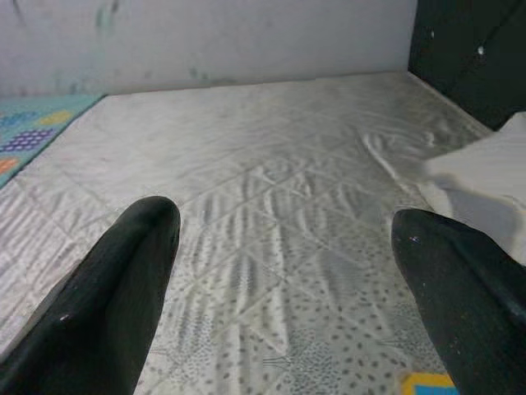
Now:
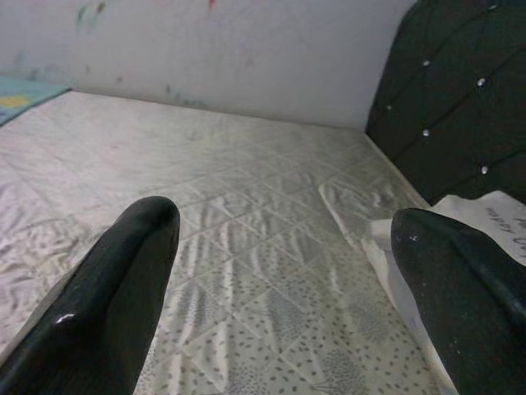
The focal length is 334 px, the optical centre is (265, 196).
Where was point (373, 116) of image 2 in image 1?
[414, 50]
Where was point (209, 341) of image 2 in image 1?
[265, 307]
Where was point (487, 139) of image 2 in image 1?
out of view
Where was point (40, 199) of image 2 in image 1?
[93, 199]
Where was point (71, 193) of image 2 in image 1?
[119, 189]
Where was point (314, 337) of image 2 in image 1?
[375, 292]
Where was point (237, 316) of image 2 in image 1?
[291, 280]
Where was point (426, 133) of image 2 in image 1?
[481, 51]
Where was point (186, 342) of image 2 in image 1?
[242, 311]
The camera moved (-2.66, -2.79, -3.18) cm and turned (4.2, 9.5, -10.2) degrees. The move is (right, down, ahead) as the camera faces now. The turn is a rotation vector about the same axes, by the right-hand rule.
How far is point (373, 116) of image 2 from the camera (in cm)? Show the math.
Same point in image 1: (414, 50)
Lens distortion: small
Corrected for the turn = (414, 50) rotated by (-4.2, -9.5, 10.2) degrees = (368, 107)
Shift in y = 107 − 116 = -9 px, too small to triangulate
Estimated depth ≈ 131.6 cm
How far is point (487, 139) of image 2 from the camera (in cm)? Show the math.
Same point in image 1: out of view, so can't triangulate
Estimated depth ≈ 77.1 cm
